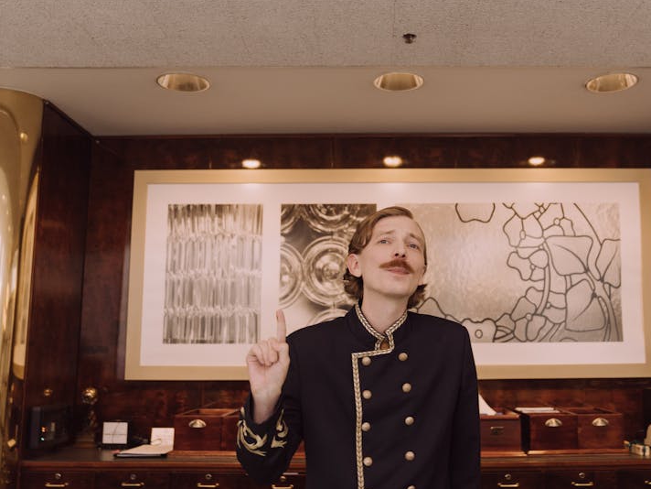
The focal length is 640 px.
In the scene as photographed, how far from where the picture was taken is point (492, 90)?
349 cm

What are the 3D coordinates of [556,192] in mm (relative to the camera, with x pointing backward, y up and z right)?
(-3990, 334, 1488)

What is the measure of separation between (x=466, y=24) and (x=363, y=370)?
1.28 meters

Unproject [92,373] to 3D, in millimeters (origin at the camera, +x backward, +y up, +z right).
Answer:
(-4154, -810, -1455)

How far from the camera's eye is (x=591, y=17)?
2116 millimetres

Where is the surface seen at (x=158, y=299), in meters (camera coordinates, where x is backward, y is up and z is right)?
(-4.12, -0.35, -1.04)

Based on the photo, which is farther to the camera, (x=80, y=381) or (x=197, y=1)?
(x=80, y=381)

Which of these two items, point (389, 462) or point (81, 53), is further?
point (81, 53)

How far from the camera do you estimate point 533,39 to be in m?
2.29

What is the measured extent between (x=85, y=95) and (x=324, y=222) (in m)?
1.56

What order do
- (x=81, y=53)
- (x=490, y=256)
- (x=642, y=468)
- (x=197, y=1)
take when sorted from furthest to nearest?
(x=490, y=256) > (x=642, y=468) > (x=81, y=53) > (x=197, y=1)

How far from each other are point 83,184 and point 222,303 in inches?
47.6

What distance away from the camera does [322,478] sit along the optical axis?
5.66ft

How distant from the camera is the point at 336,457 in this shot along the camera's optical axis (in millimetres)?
1718

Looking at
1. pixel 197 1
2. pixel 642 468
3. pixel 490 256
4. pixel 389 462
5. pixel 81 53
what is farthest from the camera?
pixel 490 256

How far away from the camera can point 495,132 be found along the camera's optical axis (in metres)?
4.11

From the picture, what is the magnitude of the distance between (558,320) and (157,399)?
2548 millimetres

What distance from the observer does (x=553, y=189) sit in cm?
400

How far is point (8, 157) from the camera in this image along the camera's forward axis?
11.9 ft

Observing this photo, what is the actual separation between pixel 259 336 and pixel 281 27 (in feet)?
7.23

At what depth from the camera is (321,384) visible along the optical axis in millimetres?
1819

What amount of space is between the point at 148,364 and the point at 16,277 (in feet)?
3.08

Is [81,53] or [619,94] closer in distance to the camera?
[81,53]
